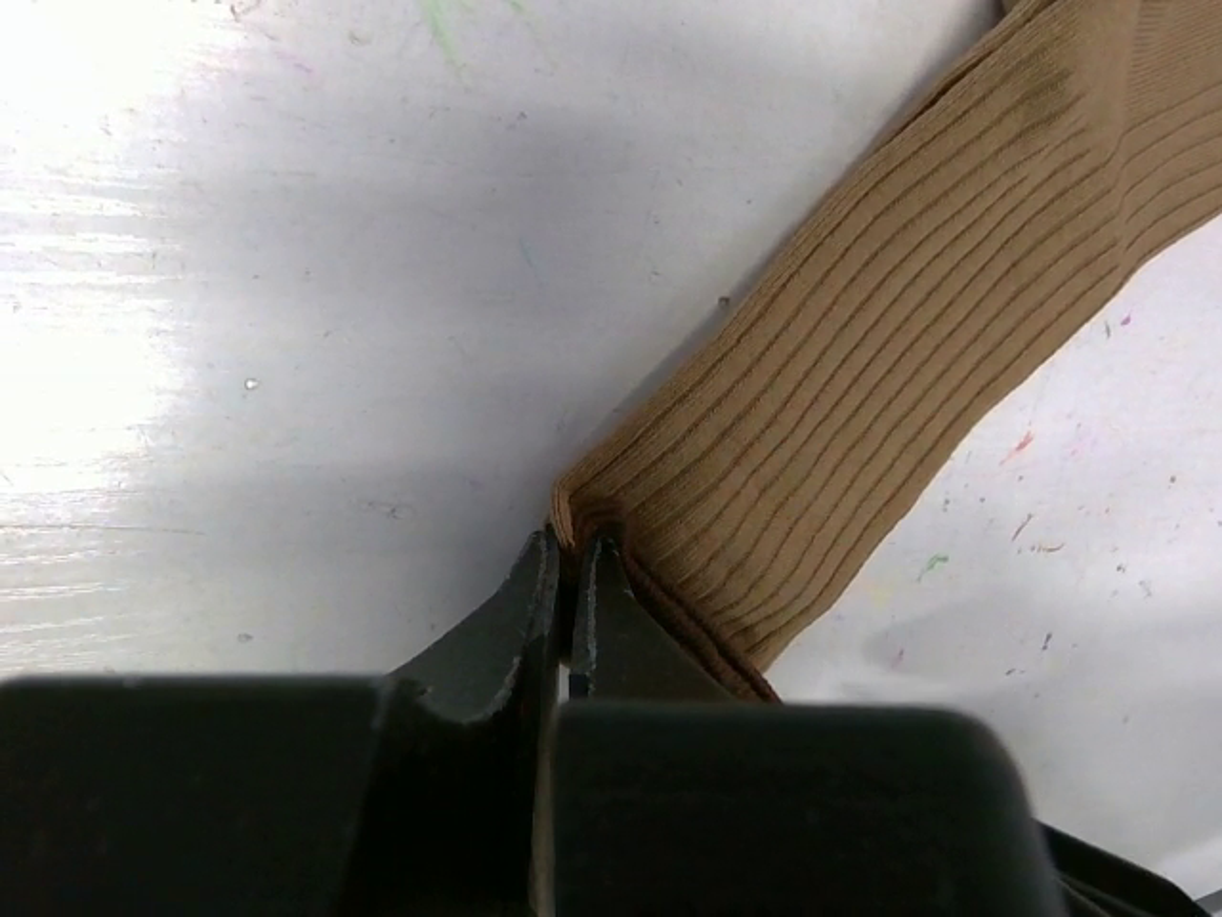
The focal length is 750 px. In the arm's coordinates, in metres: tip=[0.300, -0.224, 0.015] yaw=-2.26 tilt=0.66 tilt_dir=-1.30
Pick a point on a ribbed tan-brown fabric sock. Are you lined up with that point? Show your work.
Ribbed tan-brown fabric sock: at (1058, 157)
Where the gripper would land if it went straight down: (565, 537)
Gap right in the picture ≈ 0.112 m
Gap up in the picture ≈ 0.076 m
Picture right, in the arm's axes = (cos(yaw), sin(yaw)) = (cos(-2.26), sin(-2.26)) = (-0.636, -0.772)
Picture up, in the arm's axes = (-sin(yaw), cos(yaw)) = (0.772, -0.636)
Move = gap right × picture right + gap up × picture up = 0.112 × (-0.636, -0.772) + 0.076 × (0.772, -0.636) = (-0.013, -0.135) m
Target = tip + move = (0.300, -0.224) + (-0.013, -0.135) = (0.287, -0.359) m
Length of the move = √((-0.013)² + (-0.135)²) = 0.136 m
Lined up (within 0.02 m)? 0.136 ≥ 0.02, so no
